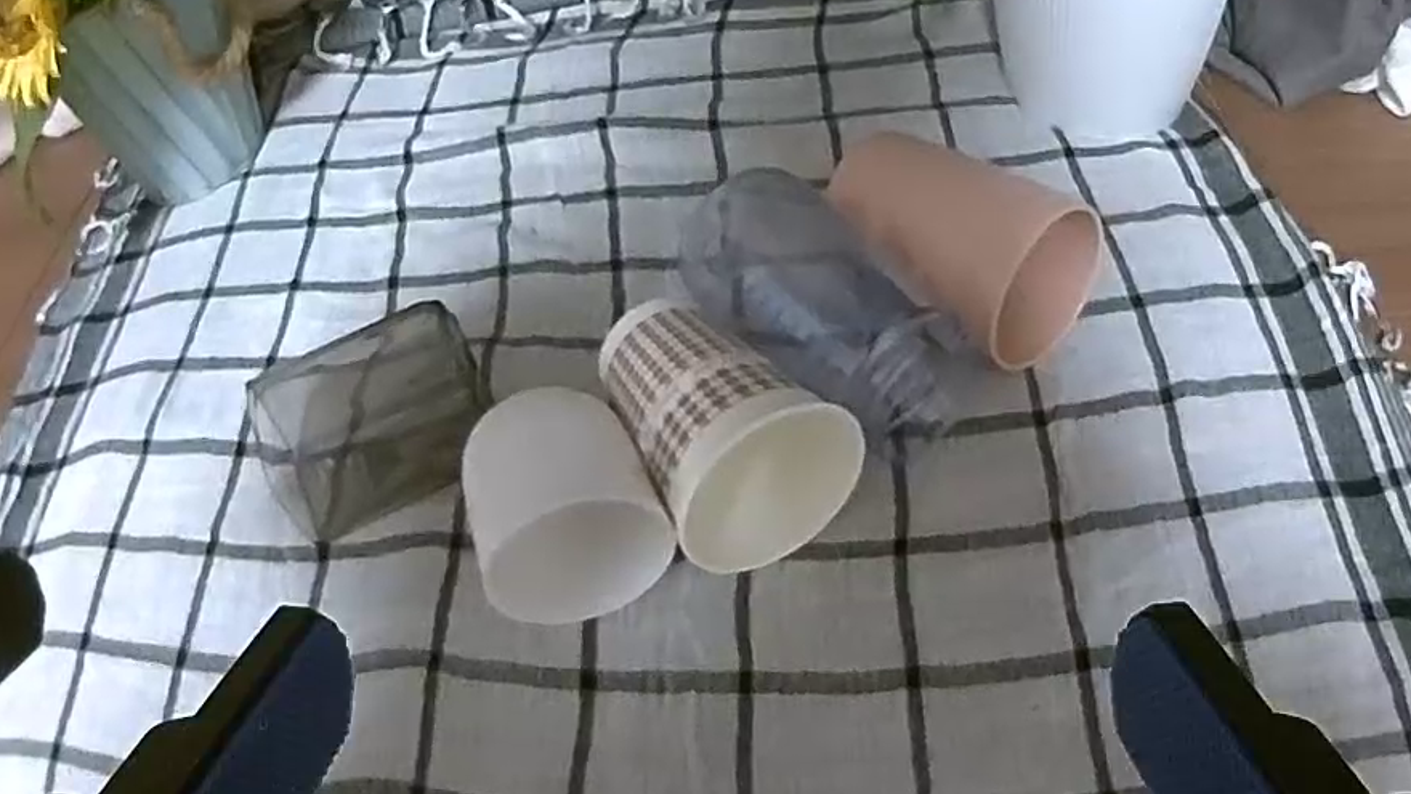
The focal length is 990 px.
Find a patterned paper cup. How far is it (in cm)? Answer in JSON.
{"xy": [756, 462], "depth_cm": 32.2}
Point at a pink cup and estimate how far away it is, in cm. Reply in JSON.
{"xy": [986, 244], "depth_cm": 36.1}
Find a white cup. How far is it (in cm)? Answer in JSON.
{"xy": [568, 520], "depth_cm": 30.8}
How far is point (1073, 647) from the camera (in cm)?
31.4
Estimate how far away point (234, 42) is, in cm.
51.6
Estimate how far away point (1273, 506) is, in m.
0.336
